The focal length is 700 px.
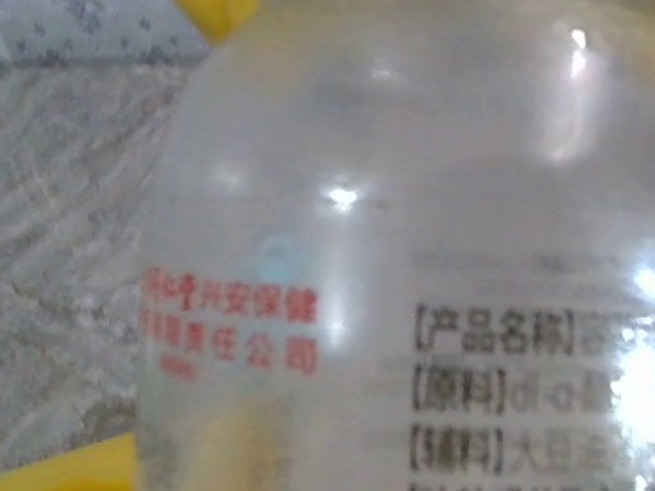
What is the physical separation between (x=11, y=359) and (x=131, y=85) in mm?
326

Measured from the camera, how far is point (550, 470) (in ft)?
0.144

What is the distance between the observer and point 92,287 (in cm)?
45.0

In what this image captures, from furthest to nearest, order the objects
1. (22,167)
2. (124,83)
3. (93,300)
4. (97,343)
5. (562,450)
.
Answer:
(124,83) → (22,167) → (93,300) → (97,343) → (562,450)

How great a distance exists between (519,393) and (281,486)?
0.017 m

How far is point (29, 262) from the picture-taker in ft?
1.571

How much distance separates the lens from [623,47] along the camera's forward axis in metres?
0.049

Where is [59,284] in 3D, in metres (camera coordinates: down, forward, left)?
(0.022, 0.458, 0.160)

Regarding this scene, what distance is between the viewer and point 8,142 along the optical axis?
61.0 centimetres

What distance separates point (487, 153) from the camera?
4.6 cm

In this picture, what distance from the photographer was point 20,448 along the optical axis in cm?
36.6

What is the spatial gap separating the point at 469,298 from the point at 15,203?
1.779 feet

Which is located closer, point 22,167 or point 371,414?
point 371,414

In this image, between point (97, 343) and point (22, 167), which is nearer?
point (97, 343)

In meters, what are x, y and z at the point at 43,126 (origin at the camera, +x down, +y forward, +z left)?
(-0.101, 0.622, 0.236)

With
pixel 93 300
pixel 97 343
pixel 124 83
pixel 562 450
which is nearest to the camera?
pixel 562 450

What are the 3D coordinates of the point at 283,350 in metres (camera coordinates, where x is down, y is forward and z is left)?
(0.007, 0.048, 0.003)

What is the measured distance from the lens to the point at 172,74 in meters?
0.672

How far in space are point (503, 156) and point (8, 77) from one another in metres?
0.751

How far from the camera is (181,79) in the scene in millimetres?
659

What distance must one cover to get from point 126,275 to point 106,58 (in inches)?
15.81

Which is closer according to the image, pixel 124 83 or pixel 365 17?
pixel 365 17
